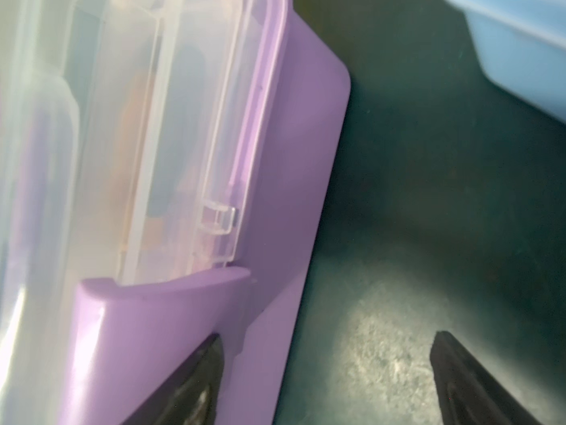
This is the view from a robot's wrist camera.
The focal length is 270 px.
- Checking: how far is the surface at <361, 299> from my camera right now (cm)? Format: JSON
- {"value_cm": 15.0}
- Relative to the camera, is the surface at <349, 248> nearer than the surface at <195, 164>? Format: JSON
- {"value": false}
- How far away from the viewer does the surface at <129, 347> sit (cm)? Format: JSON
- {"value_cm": 8.5}
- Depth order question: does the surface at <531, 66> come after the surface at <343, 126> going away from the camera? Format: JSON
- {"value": false}
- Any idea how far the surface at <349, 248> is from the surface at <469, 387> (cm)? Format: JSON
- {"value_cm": 9.4}
